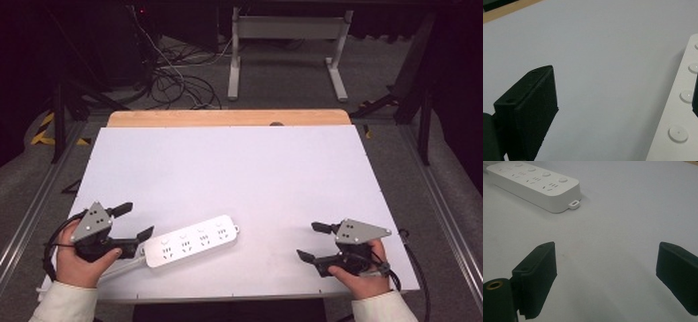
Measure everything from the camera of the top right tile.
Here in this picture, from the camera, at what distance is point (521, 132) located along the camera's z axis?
2.87 inches

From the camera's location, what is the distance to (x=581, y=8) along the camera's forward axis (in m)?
0.407

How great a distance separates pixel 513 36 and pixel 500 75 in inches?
4.03

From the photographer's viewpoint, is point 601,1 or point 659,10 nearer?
point 659,10

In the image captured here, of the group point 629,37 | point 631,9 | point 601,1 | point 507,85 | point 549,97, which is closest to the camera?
point 549,97

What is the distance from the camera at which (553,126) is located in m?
0.204

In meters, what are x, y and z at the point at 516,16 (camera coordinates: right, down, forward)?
(-0.150, -0.131, 0.415)

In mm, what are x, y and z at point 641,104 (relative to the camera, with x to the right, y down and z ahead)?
(56, 27, 208)

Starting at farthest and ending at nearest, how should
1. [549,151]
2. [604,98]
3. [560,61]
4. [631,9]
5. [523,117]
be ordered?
1. [631,9]
2. [560,61]
3. [604,98]
4. [549,151]
5. [523,117]

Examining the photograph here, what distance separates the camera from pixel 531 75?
0.311 feet

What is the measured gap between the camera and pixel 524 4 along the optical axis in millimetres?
477

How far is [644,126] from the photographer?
188 mm

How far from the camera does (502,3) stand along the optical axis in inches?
70.40

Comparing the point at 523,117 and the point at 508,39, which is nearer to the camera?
the point at 523,117

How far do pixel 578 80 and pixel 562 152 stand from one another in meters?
0.096

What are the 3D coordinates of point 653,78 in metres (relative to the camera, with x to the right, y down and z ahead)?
(0.079, -0.003, 0.235)

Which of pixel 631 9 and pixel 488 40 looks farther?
pixel 631 9

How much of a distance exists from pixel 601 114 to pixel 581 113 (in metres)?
0.022

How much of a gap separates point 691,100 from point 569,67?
0.540 feet

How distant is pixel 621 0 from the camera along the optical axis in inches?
16.36

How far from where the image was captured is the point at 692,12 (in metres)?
0.342

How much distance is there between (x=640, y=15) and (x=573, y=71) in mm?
185

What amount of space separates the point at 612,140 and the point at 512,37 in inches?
10.40
